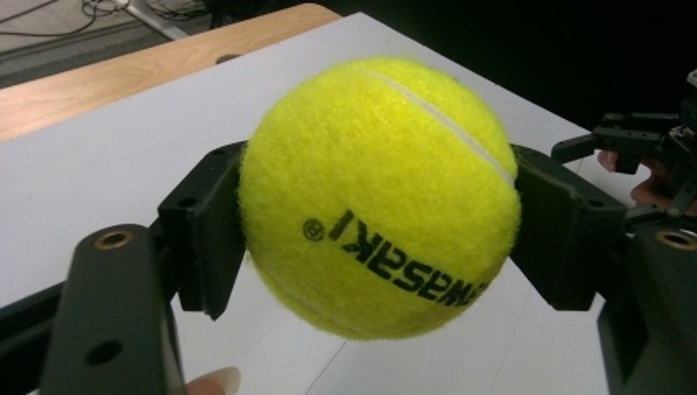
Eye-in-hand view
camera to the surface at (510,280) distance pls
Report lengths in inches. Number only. 11.5
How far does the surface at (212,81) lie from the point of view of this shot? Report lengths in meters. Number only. 0.384
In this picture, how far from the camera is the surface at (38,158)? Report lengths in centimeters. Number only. 27.6
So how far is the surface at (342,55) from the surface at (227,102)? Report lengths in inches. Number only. 7.6
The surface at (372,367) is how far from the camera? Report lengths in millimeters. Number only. 223
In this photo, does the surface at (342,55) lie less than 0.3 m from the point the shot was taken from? No
